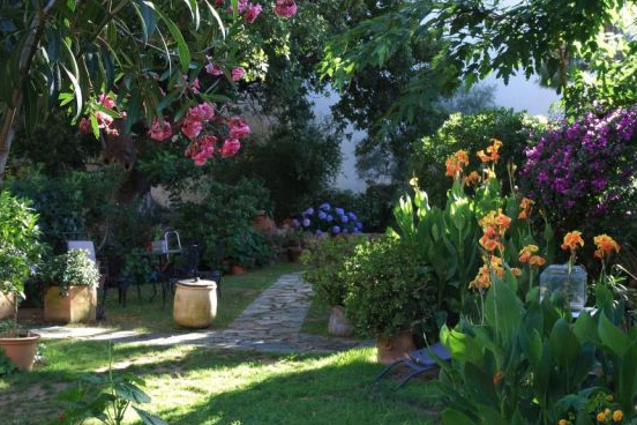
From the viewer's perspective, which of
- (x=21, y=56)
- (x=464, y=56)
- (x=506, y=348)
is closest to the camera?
(x=21, y=56)

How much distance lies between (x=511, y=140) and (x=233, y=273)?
14.9ft

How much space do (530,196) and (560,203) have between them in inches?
10.7

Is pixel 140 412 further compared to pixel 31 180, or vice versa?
pixel 31 180

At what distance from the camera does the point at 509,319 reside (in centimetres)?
351

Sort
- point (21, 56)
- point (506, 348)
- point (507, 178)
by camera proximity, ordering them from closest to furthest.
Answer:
1. point (21, 56)
2. point (506, 348)
3. point (507, 178)

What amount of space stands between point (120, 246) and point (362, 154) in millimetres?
5614

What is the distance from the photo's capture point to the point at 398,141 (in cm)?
1491

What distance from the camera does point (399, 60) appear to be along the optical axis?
14272 millimetres

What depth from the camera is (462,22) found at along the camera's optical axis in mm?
6924

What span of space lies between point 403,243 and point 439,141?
3.36 m

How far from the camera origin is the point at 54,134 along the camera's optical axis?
12491 mm

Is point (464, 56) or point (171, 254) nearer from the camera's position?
point (464, 56)

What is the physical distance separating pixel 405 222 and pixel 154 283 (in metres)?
4.14

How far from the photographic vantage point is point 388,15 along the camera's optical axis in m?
7.33

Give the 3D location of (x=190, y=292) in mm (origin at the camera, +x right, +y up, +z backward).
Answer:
(-1112, -702, -8255)

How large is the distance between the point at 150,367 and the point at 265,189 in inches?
258

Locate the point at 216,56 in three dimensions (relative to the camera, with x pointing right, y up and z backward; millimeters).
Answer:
(-321, 496, -2924)

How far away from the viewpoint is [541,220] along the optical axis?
7.19 m

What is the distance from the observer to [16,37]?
1.99m

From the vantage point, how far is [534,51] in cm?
674

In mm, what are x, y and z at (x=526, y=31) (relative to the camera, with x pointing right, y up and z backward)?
(1561, 1356, -6710)

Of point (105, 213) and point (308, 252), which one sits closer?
point (308, 252)
